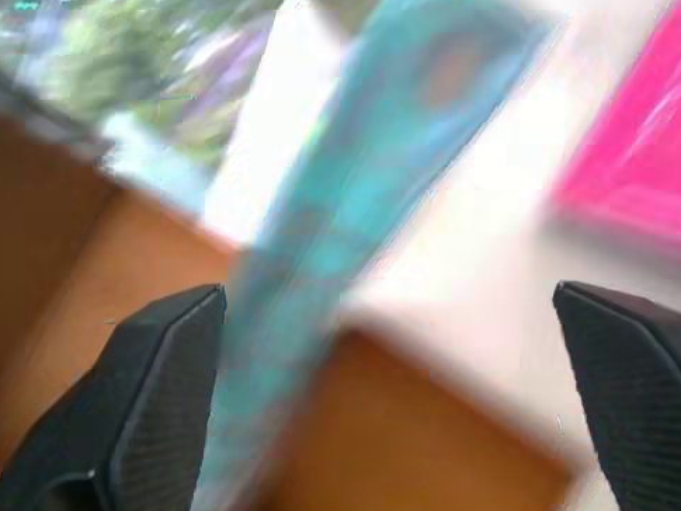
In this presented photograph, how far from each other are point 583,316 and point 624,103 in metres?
0.257

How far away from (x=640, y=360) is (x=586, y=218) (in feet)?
0.779

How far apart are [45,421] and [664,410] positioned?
0.246 feet

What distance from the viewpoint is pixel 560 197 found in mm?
309

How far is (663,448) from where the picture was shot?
0.227 feet

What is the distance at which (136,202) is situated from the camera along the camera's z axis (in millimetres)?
263

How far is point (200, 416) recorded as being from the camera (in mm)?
85

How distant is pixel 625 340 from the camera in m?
0.079

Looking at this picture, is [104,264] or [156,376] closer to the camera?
[156,376]

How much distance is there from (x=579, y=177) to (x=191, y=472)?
0.930 feet

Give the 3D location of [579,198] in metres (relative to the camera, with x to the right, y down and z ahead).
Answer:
(0.130, -0.031, 0.300)

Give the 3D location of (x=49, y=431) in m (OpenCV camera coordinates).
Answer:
(-0.032, 0.020, 0.061)

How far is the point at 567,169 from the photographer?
313mm

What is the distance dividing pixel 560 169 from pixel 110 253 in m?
0.246

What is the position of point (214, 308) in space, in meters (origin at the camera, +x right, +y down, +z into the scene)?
(-0.022, 0.009, 0.095)

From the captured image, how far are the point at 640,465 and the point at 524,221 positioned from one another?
0.257m

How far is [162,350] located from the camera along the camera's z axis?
71 mm

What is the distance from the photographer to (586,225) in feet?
0.953

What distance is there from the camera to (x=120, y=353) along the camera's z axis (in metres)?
0.072

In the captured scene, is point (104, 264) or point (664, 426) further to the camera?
point (104, 264)
